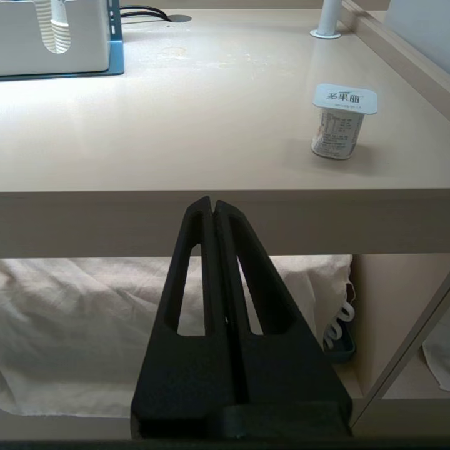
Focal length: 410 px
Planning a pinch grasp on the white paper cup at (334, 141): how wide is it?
4.1 centimetres
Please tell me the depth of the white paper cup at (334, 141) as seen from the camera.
43.0 centimetres
